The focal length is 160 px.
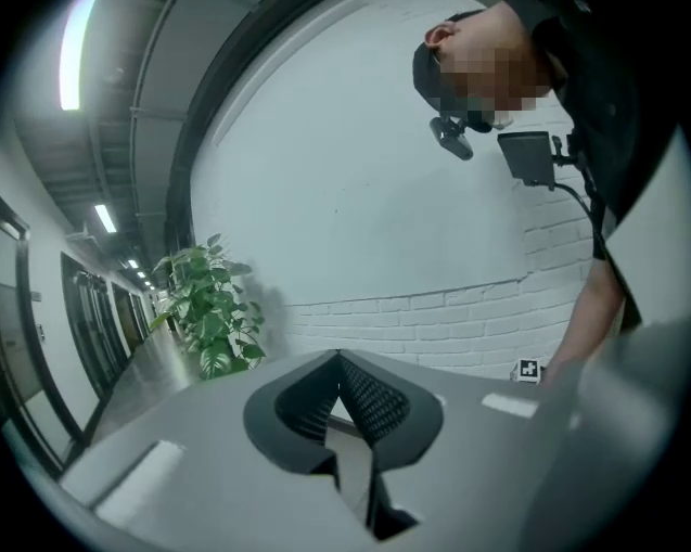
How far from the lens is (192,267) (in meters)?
0.709

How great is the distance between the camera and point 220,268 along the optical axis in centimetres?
82.9

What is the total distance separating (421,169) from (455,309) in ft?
1.524

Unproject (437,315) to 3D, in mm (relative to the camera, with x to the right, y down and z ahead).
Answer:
(317, 135, 515)

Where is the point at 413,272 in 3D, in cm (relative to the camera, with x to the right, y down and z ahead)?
(22.9, -1.1, 52.7)

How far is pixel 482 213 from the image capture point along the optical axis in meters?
0.376

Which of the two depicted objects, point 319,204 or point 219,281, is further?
point 219,281

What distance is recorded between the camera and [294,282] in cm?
85.6

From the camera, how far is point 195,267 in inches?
28.30

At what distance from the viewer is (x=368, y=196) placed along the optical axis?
546 mm

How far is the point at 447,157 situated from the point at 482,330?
561mm

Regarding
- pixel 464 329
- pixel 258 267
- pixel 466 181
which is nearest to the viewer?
pixel 466 181

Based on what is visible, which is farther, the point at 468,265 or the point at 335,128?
the point at 335,128

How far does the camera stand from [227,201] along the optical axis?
1.136 metres

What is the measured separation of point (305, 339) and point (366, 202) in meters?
0.812

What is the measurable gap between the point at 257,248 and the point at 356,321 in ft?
2.556

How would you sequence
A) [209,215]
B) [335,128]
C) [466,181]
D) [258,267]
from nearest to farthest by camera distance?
[466,181]
[335,128]
[258,267]
[209,215]

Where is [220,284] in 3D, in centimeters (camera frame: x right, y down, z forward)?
(-72.4, 5.3, 81.9)

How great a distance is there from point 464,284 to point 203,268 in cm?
120.6

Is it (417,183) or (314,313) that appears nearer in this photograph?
(417,183)

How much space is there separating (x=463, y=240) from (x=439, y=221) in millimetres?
91

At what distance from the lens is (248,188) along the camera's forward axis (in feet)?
3.026

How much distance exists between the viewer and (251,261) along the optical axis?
3.503ft
